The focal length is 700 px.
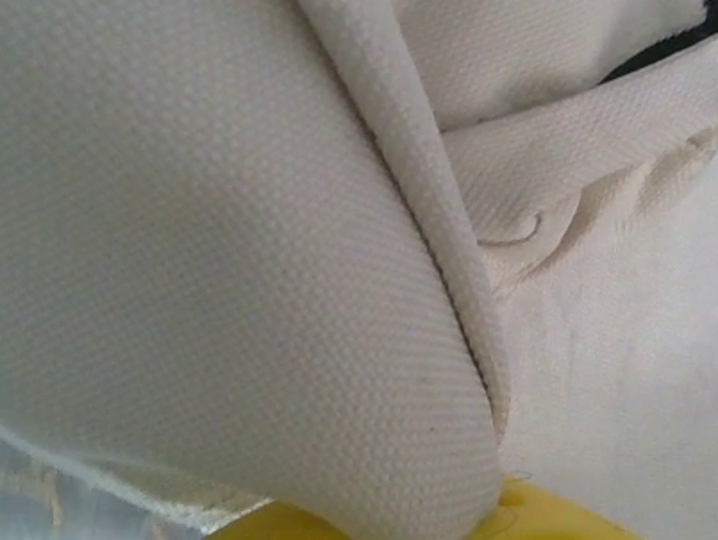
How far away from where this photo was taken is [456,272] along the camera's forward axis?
0.08 meters

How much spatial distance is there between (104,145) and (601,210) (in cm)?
10.7

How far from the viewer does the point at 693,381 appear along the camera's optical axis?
7.20 inches

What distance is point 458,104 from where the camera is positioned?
0.12 meters

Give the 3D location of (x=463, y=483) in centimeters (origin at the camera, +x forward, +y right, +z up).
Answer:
(7.4, 1.1, -2.2)

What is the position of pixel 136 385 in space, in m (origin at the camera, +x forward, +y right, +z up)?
(0.075, -0.023, -0.012)

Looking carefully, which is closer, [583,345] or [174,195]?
[174,195]

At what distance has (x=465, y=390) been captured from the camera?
3.03 inches

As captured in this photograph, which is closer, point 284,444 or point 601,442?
point 284,444

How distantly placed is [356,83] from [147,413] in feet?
0.13

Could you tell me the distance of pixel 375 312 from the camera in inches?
2.78

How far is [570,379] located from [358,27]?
0.11 m

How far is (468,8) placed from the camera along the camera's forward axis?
11.6 cm

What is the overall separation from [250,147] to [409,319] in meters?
0.02

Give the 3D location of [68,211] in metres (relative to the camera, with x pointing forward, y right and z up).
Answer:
(0.070, -0.028, 0.006)

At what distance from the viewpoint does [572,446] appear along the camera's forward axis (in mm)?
167

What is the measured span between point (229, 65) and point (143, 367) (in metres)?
0.03

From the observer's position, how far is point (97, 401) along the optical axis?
0.08 metres

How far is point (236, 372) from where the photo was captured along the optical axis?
0.07 m

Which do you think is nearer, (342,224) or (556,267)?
(342,224)
